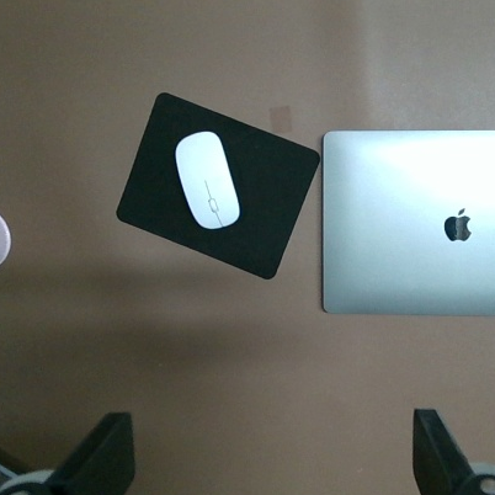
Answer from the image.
Input: Is the silver laptop @ (459, 224) higher or lower than the gripper's aim point in the wrist camera, and by what distance (cm)?
Output: up by 4.7 cm
Input: Which side of the fingers is the silver laptop @ (459, 224) on, and how far over (cm)?
Output: right by 18.5 cm
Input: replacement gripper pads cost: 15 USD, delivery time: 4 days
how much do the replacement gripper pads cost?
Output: 15 USD
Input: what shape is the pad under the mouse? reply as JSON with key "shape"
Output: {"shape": "rectangle"}
Input: After going 70 cm forward, am I still short of the silver laptop @ (459, 224)? Return a boolean.
Output: false
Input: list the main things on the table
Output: white mouse, black mouse pad, closed silver laptop
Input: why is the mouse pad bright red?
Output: It isn't red, the mouse pad is black.
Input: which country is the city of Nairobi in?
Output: Kenya
